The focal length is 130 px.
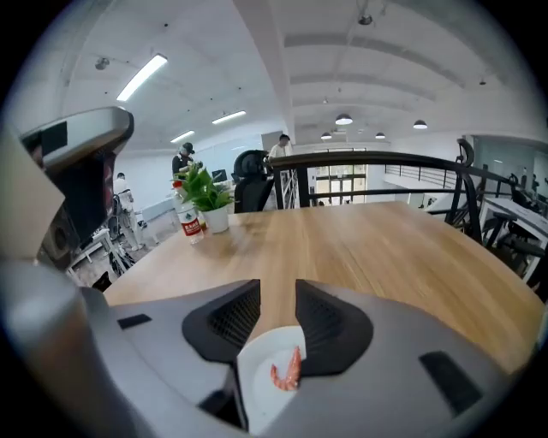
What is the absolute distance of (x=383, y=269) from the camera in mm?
226

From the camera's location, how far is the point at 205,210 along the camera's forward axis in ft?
1.483

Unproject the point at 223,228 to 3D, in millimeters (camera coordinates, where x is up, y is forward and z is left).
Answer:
(-46, 510, 220)

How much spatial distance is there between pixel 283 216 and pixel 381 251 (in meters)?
0.407

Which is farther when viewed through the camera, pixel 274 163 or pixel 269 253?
pixel 274 163

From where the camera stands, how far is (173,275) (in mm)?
284

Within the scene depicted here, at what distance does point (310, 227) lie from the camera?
0.450 metres

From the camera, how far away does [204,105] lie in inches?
127.34

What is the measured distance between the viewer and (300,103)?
3904 mm

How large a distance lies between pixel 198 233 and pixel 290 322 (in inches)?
16.82

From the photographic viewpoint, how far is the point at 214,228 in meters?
0.491

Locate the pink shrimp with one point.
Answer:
(293, 375)

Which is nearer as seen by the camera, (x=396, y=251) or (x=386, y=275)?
(x=386, y=275)

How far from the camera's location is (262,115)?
408.9 cm

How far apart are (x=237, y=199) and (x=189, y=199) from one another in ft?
1.115

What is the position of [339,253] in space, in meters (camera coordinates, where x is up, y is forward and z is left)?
(-0.091, 0.304, -0.157)

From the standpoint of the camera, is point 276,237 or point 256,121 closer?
point 276,237

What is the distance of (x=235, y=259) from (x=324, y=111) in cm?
661.1
